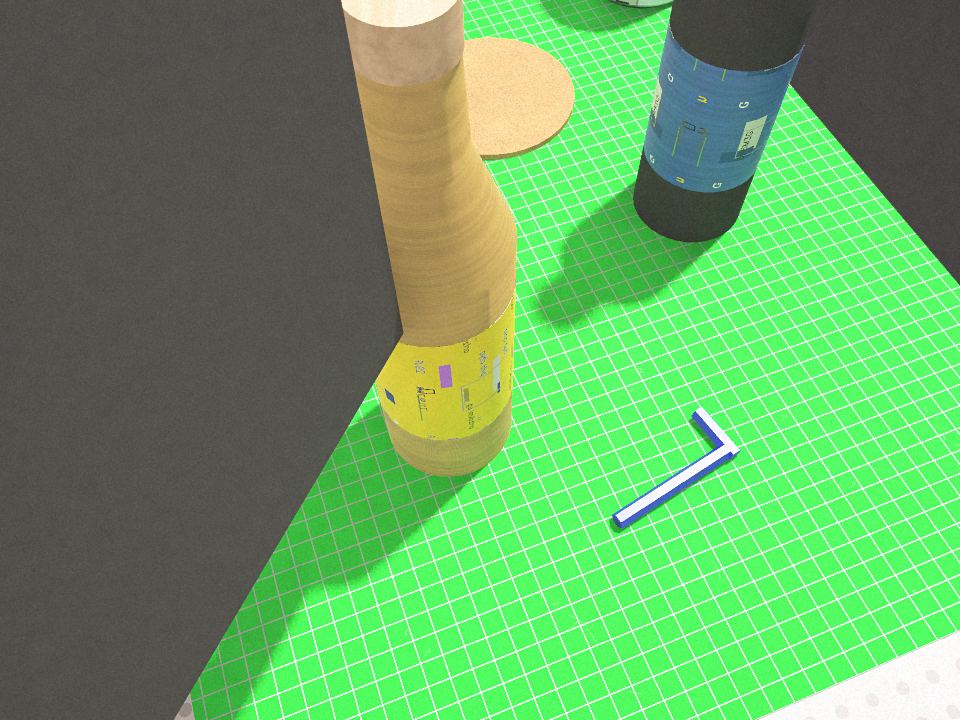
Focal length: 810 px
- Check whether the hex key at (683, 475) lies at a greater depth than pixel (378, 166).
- Yes
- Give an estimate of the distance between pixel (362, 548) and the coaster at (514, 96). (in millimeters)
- Just about 293 millimeters.
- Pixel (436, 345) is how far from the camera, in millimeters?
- About 278 millimeters.
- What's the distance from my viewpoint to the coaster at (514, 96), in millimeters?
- Roughly 501 millimeters from the viewpoint.
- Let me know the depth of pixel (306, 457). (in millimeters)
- It's 232 millimeters away.
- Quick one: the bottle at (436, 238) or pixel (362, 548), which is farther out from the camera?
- The more distant is pixel (362, 548).
